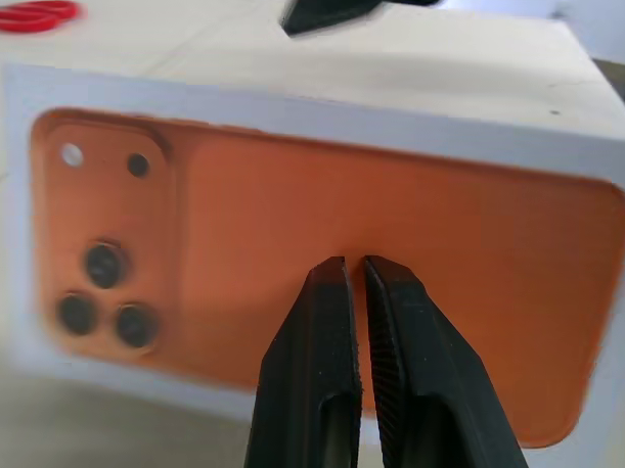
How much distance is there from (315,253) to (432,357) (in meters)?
0.047

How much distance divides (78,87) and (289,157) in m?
0.062

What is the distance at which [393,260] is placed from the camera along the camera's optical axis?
0.329 ft

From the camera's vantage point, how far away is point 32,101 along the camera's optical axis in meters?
0.110

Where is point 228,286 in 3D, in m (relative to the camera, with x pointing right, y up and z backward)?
(-0.023, -0.014, -0.111)

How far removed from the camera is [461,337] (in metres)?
0.067

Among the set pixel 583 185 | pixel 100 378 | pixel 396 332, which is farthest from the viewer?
pixel 100 378

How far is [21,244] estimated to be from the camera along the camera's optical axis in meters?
0.117

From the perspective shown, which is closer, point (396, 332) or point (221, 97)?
point (396, 332)

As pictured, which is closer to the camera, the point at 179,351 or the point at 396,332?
the point at 396,332

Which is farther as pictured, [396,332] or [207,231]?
[207,231]

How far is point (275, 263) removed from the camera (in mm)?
107

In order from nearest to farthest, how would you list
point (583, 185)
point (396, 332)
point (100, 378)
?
point (396, 332), point (583, 185), point (100, 378)

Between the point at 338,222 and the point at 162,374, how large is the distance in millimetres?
68

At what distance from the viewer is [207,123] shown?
0.105 metres

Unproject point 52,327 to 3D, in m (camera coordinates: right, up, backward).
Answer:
(-0.077, -0.028, -0.120)

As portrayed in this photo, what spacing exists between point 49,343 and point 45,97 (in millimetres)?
72

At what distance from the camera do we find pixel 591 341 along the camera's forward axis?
97mm

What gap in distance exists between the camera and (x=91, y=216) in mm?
113

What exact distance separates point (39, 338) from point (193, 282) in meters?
0.054

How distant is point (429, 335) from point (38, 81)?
12.0 cm

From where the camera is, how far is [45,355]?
0.402ft

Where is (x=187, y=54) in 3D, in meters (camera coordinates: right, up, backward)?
(-0.114, 0.164, -0.366)
